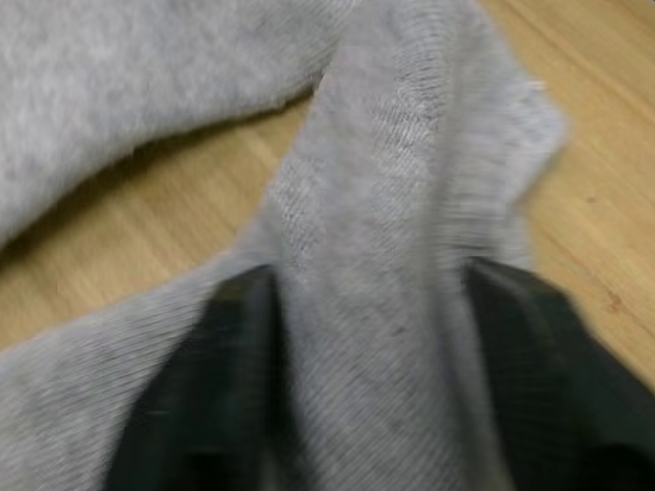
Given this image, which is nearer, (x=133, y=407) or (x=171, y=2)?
(x=133, y=407)

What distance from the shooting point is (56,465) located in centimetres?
8.3

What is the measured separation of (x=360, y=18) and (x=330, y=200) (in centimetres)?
4.3

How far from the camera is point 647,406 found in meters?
0.065

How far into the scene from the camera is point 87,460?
0.275 feet

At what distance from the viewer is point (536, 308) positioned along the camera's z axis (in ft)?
0.251

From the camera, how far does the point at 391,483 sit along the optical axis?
0.081 metres

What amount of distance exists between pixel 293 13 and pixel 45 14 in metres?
0.056

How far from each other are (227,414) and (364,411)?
0.026m

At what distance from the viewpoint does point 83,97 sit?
11.1cm

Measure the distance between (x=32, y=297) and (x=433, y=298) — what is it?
0.261 ft

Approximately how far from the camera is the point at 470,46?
0.109 meters

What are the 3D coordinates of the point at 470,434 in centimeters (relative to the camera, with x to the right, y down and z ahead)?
(2.2, 2.9, 8.5)

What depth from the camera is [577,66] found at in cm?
13.5

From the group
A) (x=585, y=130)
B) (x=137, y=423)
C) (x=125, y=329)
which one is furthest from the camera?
(x=585, y=130)

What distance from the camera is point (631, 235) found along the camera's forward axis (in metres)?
0.122

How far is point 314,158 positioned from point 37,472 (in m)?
0.067

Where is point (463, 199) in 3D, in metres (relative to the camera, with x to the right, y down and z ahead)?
(0.026, -0.009, 0.102)

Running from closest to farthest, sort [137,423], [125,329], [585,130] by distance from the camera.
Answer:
[137,423] < [125,329] < [585,130]

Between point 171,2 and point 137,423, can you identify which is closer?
point 137,423

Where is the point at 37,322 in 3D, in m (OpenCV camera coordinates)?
(-0.058, 0.015, 0.109)

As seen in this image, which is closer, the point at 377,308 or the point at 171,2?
the point at 377,308

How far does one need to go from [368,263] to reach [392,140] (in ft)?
0.083
